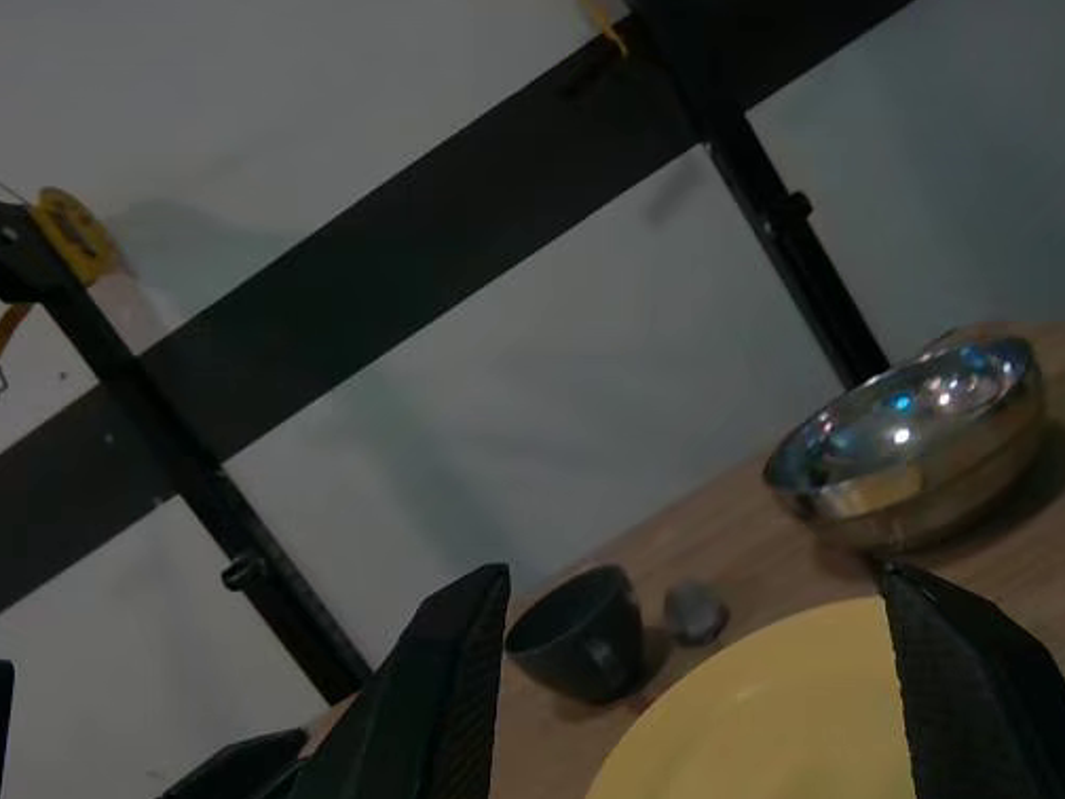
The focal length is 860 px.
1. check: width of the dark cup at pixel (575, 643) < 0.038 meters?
no
